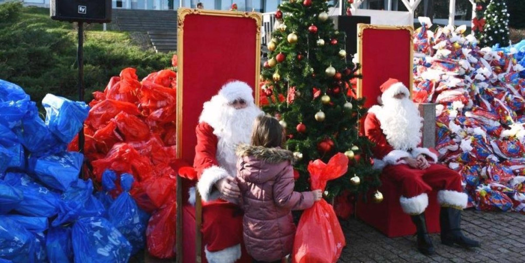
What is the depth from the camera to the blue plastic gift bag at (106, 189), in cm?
425.0
